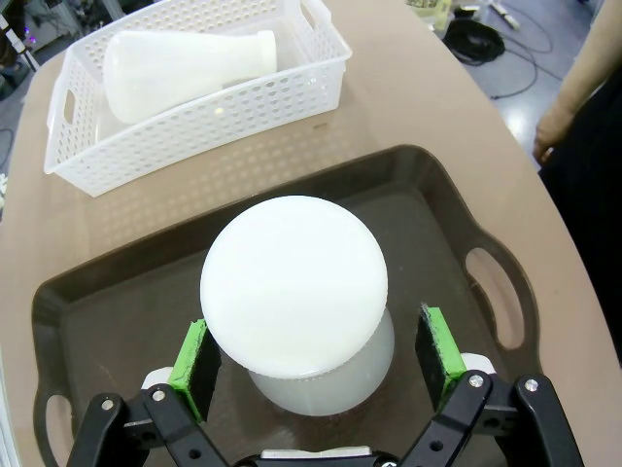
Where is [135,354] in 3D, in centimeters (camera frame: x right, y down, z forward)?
(-14.5, 9.3, 25.5)

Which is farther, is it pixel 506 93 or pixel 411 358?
pixel 506 93

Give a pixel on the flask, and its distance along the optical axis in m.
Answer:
(165, 74), 0.292 m

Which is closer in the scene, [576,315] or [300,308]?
[300,308]

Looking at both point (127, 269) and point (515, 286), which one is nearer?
point (515, 286)

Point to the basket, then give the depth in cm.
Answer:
[88,165], 26.4 cm

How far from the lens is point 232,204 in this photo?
262 millimetres

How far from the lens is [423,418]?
0.743ft

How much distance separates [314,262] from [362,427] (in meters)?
0.191

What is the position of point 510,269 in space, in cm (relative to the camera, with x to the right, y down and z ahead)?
(14.4, 2.1, 22.6)

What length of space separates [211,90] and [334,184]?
167mm

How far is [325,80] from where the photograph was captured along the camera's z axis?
0.277 metres

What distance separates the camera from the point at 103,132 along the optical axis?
34.4 cm

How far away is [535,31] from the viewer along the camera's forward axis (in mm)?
1604

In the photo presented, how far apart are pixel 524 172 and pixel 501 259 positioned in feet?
0.398

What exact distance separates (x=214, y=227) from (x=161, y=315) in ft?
0.279

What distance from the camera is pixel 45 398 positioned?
22.1cm

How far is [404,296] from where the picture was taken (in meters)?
0.260

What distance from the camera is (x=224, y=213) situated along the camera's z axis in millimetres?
265
